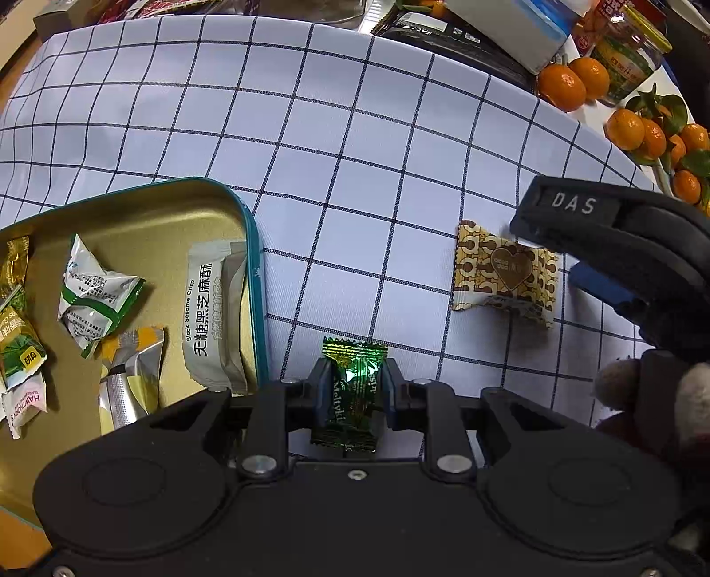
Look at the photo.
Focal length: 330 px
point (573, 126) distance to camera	190 mm
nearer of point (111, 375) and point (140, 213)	point (111, 375)
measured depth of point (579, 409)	176 mm
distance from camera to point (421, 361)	176 mm
